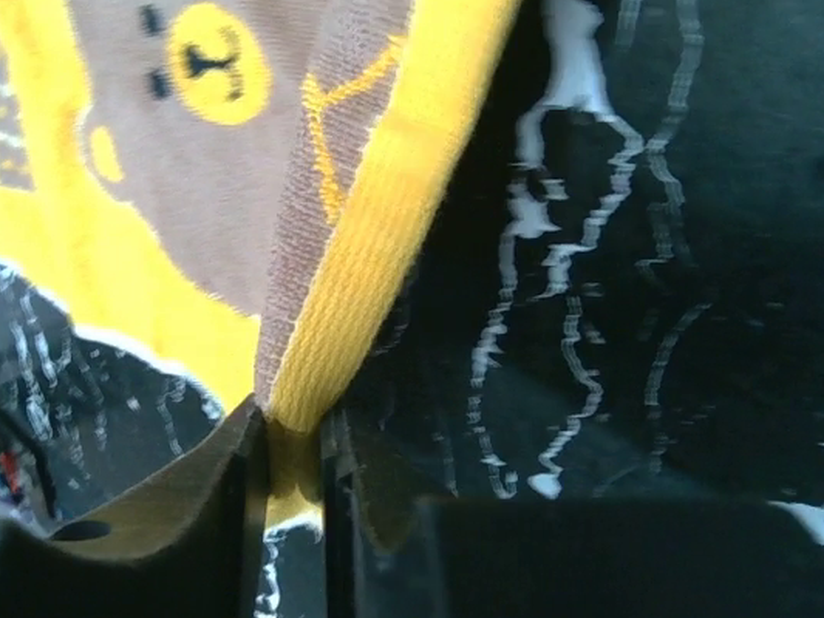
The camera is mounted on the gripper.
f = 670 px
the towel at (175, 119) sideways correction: left by 4.0 centimeters
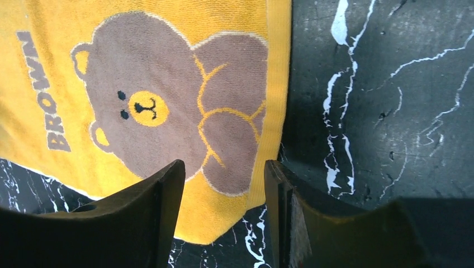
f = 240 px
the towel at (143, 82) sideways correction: left by 7.3 centimeters
